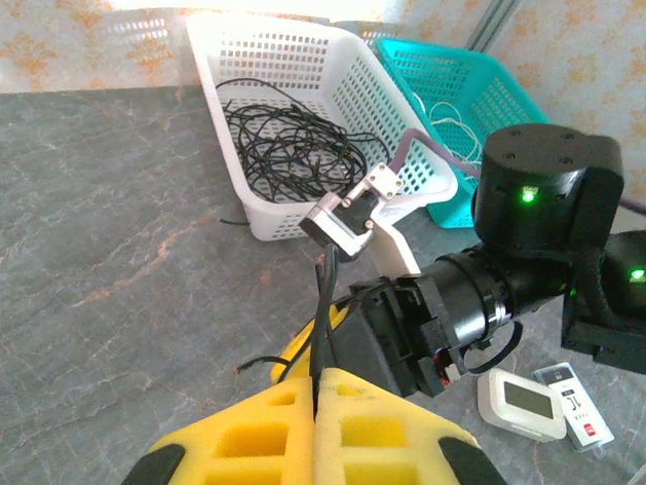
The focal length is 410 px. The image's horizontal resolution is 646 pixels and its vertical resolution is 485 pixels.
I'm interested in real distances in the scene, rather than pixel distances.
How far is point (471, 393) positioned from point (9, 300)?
0.46 metres

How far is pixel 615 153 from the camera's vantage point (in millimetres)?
209

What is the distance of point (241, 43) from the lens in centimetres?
57.1

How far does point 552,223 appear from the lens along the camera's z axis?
21.8cm

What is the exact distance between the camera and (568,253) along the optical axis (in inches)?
9.01

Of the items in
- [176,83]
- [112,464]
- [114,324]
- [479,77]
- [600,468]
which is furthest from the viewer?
[479,77]

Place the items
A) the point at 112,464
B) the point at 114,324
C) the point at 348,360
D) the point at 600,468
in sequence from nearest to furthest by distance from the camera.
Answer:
the point at 348,360 < the point at 112,464 < the point at 114,324 < the point at 600,468

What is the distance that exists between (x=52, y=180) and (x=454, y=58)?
64.7 cm

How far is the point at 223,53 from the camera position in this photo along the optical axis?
570mm

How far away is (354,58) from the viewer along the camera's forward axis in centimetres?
61.3

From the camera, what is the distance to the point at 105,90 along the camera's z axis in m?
0.54

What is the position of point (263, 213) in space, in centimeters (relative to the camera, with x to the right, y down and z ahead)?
(-5.4, -2.7, 36.7)

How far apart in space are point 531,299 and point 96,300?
0.37 m

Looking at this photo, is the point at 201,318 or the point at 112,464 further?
the point at 201,318

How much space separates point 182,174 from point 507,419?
1.496ft

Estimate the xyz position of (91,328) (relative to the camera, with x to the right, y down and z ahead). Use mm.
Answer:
(-210, 78, 361)

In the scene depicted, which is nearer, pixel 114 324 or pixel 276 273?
pixel 114 324

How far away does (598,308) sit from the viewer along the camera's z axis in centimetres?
22.3

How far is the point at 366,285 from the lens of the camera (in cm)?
26.1

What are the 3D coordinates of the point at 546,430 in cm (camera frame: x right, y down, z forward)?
(22.9, 19.2, 41.2)

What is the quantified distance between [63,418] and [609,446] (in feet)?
1.81

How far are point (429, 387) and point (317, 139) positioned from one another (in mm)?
444

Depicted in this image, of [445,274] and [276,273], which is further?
[276,273]
